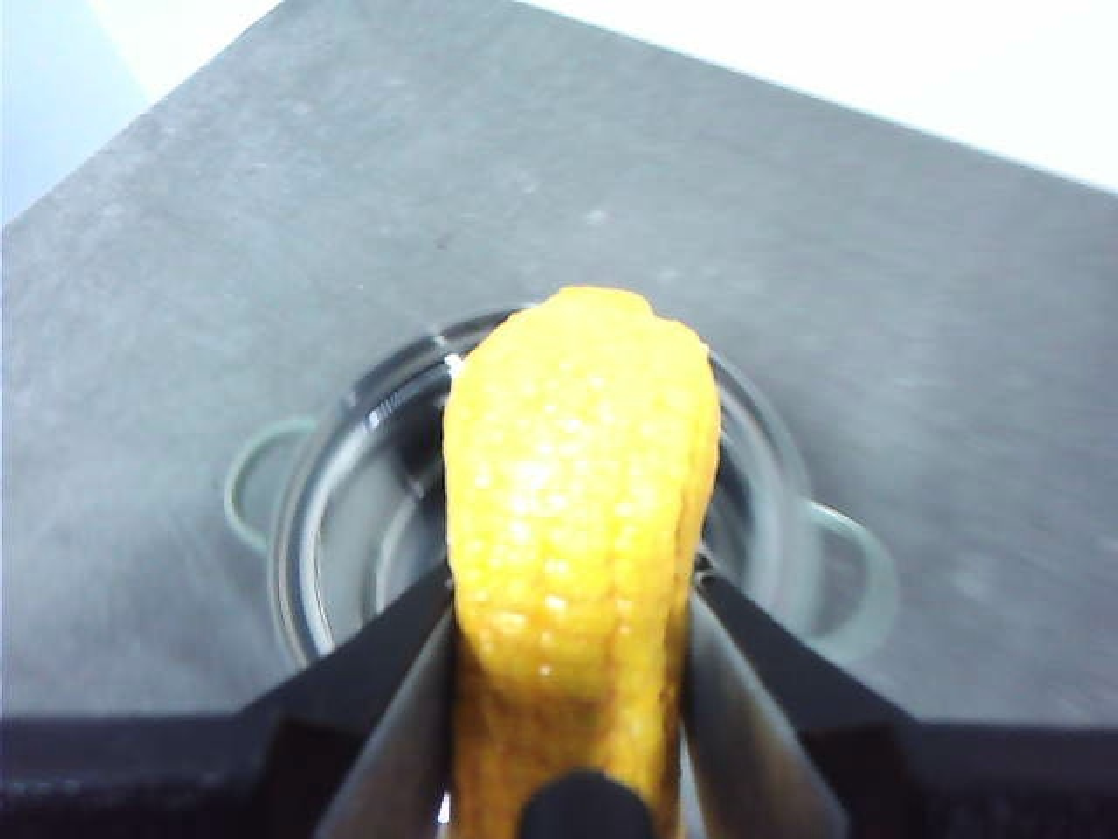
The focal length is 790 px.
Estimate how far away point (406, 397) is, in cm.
39.8
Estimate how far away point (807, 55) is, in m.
0.643
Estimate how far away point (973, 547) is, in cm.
46.5
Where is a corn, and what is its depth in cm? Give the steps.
Pixel: (580, 441)
Edge pixels: (451, 562), (690, 562)
Apparent size = 690 - 451 = 239 px
Actual size ~ 3.2 cm
Distance = focal length * actual size / apparent size = 790 * 3.2 / 239 = 10.6 cm
